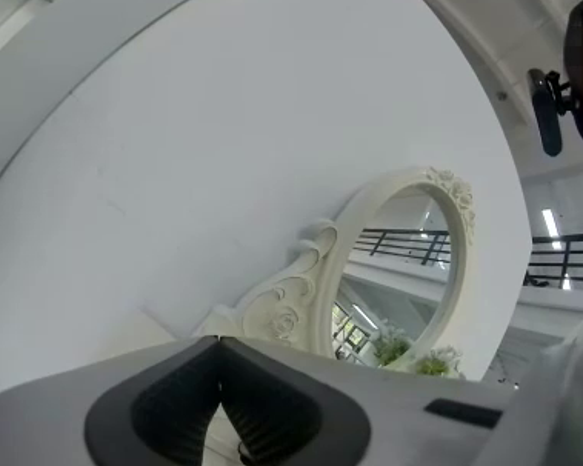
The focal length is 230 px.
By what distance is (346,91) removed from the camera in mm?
659

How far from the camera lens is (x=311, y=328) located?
0.515 meters

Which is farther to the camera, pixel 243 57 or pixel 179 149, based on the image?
pixel 243 57

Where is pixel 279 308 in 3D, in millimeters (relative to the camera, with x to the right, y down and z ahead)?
(-22, 160, 490)

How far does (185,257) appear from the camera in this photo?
495mm

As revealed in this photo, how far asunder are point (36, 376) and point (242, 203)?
76.1 centimetres

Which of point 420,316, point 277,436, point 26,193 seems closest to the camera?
point 277,436

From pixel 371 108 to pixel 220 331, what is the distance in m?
0.740

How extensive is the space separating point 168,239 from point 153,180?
0.150 m

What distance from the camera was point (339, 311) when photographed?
0.581 meters

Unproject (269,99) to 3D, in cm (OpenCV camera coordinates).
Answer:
(-4.2, -36.1, 58.1)

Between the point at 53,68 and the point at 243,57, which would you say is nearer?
the point at 53,68

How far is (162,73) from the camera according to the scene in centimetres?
48.8

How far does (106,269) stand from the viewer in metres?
0.429

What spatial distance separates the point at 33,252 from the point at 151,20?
2.585 feet

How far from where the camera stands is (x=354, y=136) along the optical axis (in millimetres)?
653

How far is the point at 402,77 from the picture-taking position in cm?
74.5
